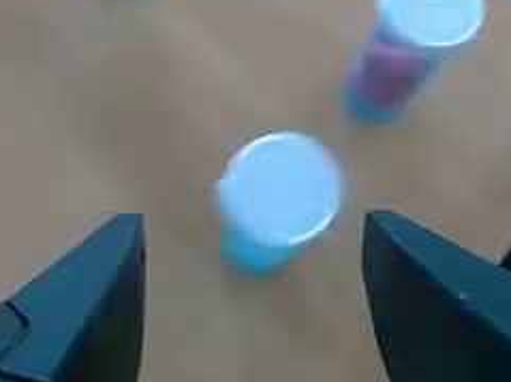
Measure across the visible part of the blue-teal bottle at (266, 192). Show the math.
Actual span ≈ 2.7 cm
Edge pixels: (236, 154), (307, 243)
Apparent span = √((307 - 236)² + (243 - 154)²) = 114 px
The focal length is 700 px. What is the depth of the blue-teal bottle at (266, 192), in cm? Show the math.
Depth = focal length × actual span / apparent span = 700 × 2.7 / 114 = 16.6 cm
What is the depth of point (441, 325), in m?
0.080
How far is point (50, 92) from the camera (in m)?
0.235
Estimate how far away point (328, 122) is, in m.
0.236
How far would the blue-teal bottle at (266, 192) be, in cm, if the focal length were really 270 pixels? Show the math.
Depth = focal length × actual span / apparent span = 270 × 2.7 / 114 = 6.4 cm
